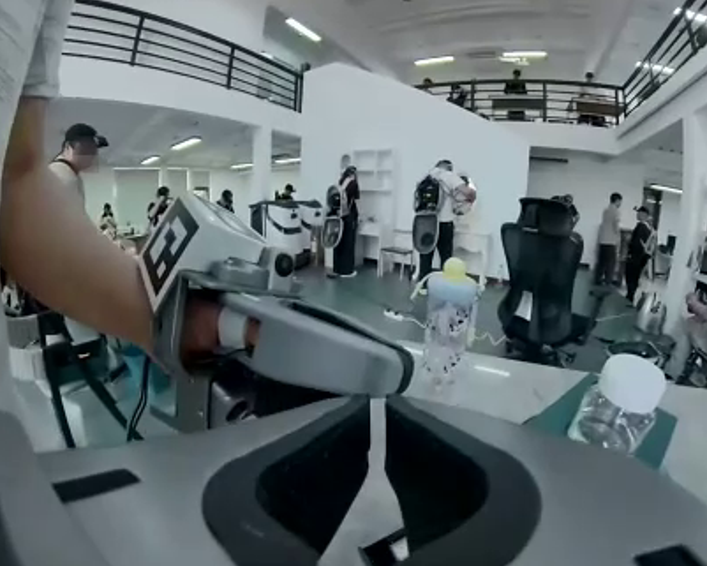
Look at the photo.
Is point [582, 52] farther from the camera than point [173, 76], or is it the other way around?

Point [582, 52]

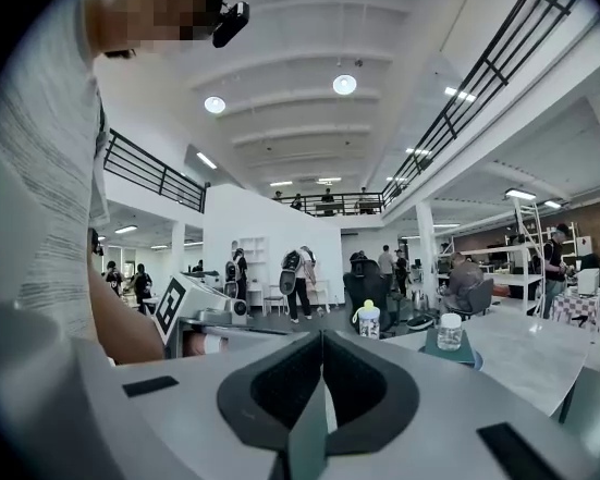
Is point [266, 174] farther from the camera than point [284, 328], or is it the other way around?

Point [266, 174]

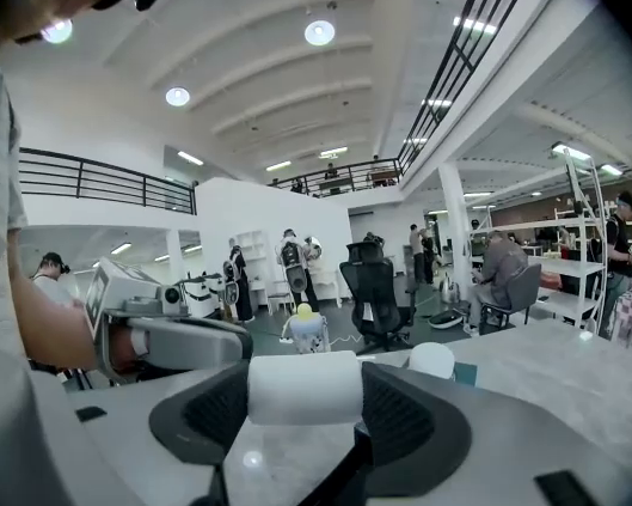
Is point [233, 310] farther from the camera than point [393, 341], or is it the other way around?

Point [233, 310]

